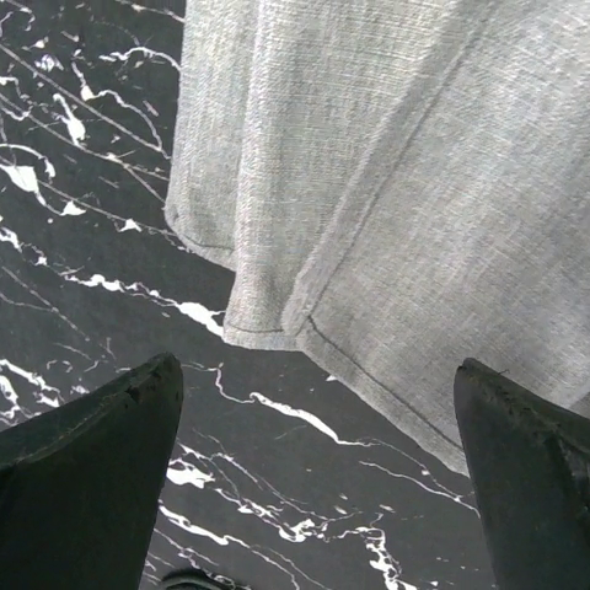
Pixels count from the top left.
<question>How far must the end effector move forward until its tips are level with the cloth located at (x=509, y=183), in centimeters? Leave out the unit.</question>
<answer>4.3</answer>
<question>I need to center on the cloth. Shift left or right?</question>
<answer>right</answer>
